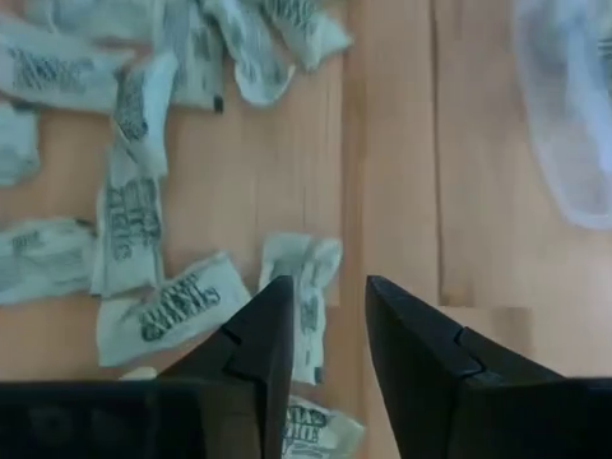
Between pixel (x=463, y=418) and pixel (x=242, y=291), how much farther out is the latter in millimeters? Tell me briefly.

Just about 100 mm.

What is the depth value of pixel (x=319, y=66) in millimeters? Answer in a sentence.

I'd estimate 184 mm.

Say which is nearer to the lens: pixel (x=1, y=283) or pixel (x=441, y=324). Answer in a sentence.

It looks like pixel (x=441, y=324) is nearer.

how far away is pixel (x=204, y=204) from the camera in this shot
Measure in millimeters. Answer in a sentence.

It's about 167 mm away.

